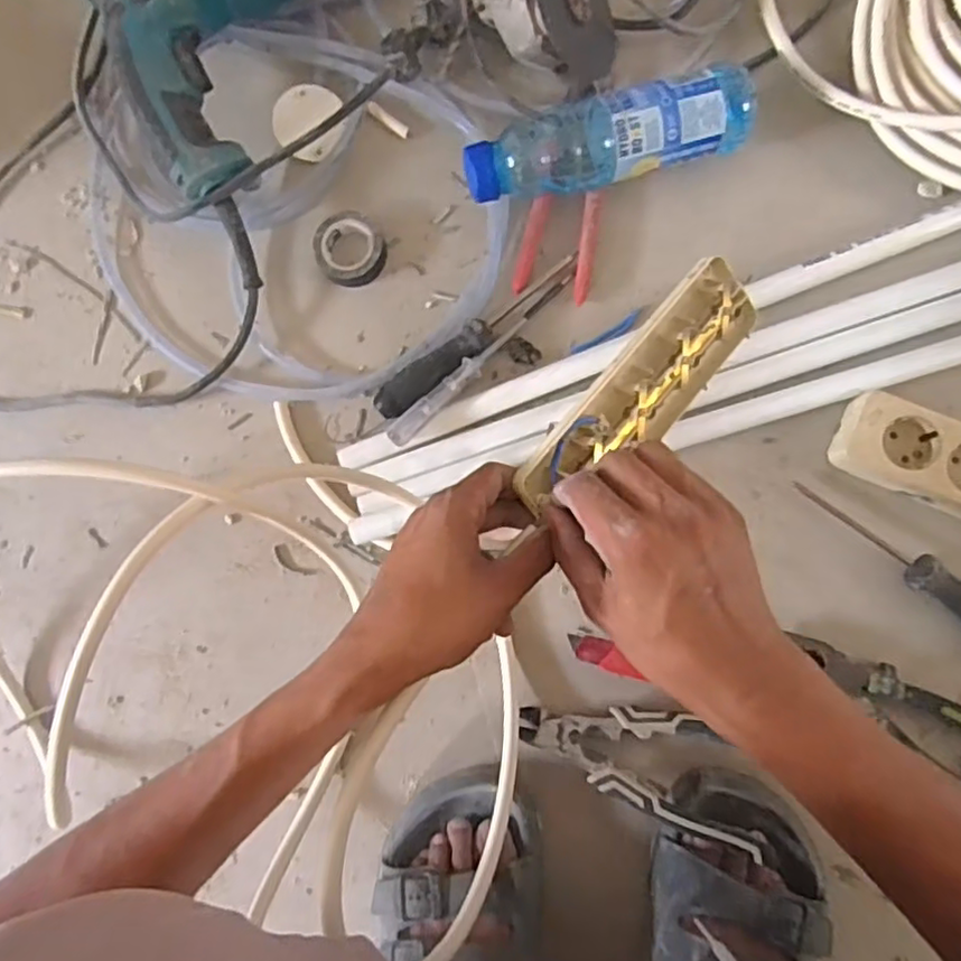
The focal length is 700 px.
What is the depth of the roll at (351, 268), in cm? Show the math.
Edges: (349, 211), (349, 287)
Actual span across the view: about 6.2 cm
Span in the image = 287 - 211 = 76 px
Depth = focal length * actual span / span in the image = 700 * 6.2 / 76 = 57.1 cm
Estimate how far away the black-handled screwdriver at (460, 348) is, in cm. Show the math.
Edges: (377, 411), (574, 256)
Actual span across the view: about 19.5 cm
Span in the image = sqrt((574 - 377)^2 + (411 - 256)^2) = 251 px
Depth = focal length * actual span / span in the image = 700 * 19.5 / 251 = 54.4 cm
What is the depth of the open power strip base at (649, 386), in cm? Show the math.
Edges: (738, 282), (537, 514)
Actual span across the view: about 18.6 cm
Span in the image = sqrt((738 - 537)^2 + (514 - 282)^2) = 307 px
Depth = focal length * actual span / span in the image = 700 * 18.6 / 307 = 42.4 cm
